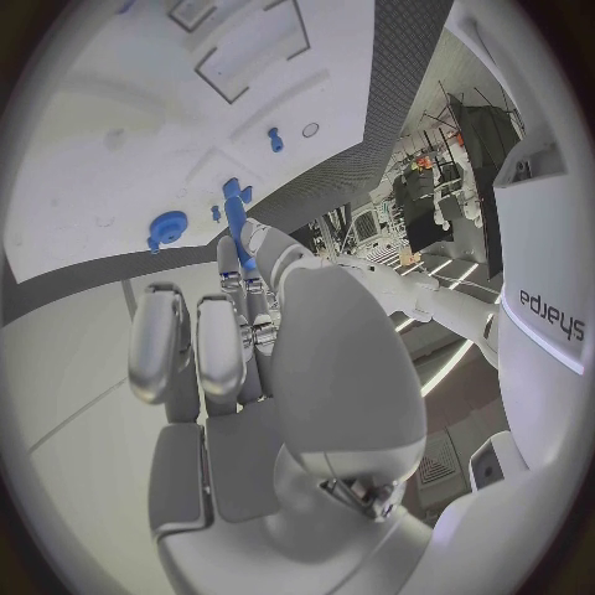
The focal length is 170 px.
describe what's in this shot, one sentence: A grey and white robot hand is holding a blue part at a white work surface with a few other small blue parts on it, with a cluttered room in the background.
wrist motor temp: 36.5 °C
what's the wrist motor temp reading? 36.5 °C
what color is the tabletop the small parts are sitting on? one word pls White
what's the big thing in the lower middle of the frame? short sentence It's a robot hand with grey and white fingers.
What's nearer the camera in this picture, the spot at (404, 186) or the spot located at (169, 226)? the spot located at (169, 226)
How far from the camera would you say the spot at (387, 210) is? approx. 245.2 cm
